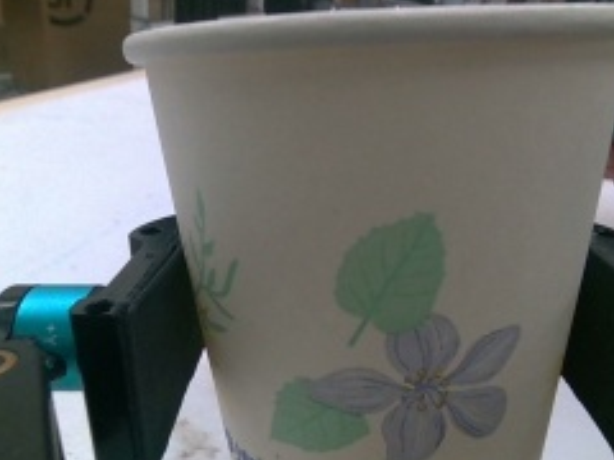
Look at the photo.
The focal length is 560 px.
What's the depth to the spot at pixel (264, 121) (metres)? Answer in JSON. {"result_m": 0.063}
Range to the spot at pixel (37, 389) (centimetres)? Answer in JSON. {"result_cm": 6.1}
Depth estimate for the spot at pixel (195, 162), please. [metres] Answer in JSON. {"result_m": 0.072}
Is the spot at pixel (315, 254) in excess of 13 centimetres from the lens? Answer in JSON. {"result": false}
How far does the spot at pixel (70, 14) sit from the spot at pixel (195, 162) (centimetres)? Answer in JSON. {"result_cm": 263.1}
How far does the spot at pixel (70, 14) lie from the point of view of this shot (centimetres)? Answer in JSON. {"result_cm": 235.1}
